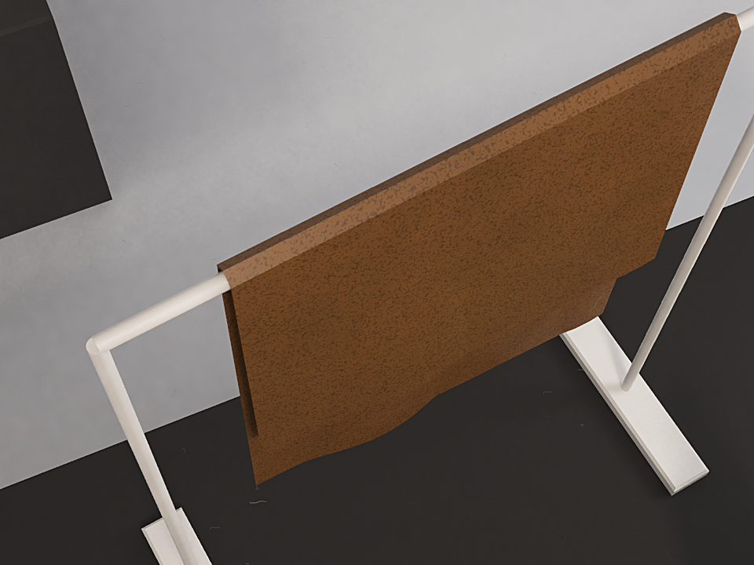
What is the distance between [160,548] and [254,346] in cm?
41.0

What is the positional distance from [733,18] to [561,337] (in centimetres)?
47.5

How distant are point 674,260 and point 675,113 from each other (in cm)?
46.7

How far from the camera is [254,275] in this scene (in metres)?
0.477

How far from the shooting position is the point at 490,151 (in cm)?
50.0

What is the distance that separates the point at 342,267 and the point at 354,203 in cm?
3.3

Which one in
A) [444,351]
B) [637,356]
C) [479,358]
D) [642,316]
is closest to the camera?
[444,351]

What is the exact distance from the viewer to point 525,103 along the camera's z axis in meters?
1.796

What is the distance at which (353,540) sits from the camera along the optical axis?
2.990ft

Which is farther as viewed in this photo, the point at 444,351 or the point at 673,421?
the point at 673,421

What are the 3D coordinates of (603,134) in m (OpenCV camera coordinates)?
(0.091, -0.060, 0.537)

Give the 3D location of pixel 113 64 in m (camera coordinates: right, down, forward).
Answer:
(-0.358, -0.296, 1.813)

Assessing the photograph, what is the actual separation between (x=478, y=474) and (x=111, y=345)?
507 mm

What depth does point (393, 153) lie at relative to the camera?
175.8 cm

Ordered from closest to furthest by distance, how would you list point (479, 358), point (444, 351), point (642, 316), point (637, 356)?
1. point (444, 351)
2. point (479, 358)
3. point (637, 356)
4. point (642, 316)

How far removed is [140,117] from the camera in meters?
1.776

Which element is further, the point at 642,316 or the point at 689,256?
the point at 642,316

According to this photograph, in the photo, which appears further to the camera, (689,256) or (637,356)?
(637,356)

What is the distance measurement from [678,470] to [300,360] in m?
0.445

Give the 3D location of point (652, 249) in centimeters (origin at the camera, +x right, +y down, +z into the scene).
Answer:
(14.0, -1.7, 67.9)

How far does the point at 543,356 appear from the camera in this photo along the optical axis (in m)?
0.974

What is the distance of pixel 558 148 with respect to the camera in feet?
1.723

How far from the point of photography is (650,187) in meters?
0.610
